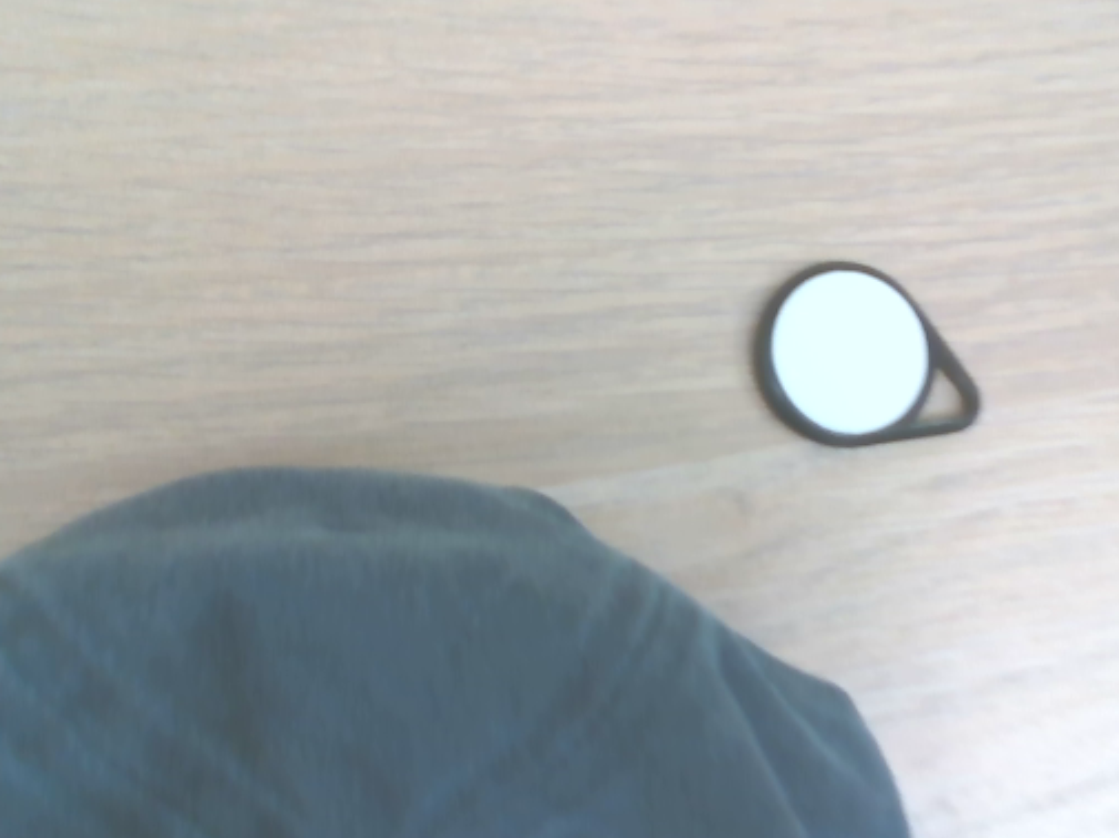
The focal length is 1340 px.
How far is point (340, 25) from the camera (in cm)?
23.7
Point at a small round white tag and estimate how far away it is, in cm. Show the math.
Position in the image: (845, 349)
Edges: (785, 280), (905, 437)
Span in the image = √((905 − 785)² + (437 − 280)²) = 198 px
Physical span ≈ 3.6 cm
Distance from the camera = focal length × physical span ÷ span in the image = 1340 × 3.6 ÷ 198 = 24.4 cm
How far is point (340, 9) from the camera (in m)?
0.237
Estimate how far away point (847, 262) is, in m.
0.248
